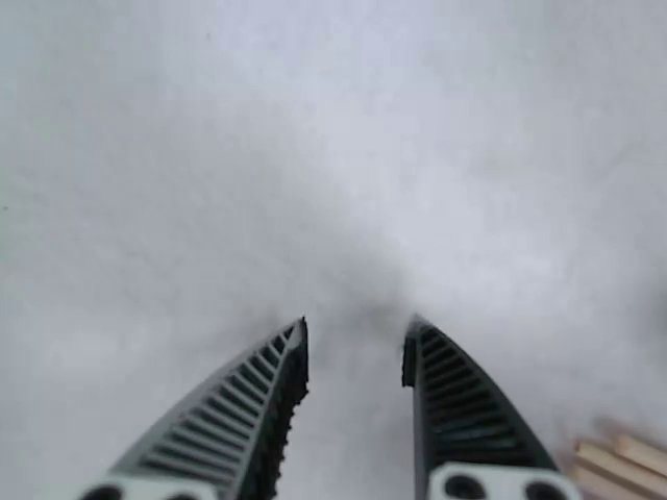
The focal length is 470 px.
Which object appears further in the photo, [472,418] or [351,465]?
[351,465]

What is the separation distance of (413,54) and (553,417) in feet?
0.30

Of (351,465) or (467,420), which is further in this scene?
(351,465)

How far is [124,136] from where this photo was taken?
4.04 inches

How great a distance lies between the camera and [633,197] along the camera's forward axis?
0.346 feet

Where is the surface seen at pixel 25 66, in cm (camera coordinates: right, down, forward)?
(-6.3, -3.7, 10.0)

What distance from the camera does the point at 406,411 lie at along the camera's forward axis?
0.383 ft

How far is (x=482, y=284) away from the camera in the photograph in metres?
0.11

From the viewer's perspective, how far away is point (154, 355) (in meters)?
0.11

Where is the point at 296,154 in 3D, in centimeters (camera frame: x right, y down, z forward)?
(-0.6, -1.9, 10.3)

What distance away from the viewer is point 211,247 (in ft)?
0.35

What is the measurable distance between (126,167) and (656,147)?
11.5 centimetres

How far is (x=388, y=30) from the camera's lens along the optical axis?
0.10m

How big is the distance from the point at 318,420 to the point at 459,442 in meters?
0.04

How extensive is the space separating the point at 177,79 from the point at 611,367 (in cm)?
12.0

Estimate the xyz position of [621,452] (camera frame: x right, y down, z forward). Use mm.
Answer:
(70, 49, 110)

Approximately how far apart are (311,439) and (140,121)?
0.09 metres

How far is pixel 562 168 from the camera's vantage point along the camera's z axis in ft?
0.34

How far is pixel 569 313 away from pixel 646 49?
0.06 meters

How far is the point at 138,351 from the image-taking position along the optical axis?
11.3cm
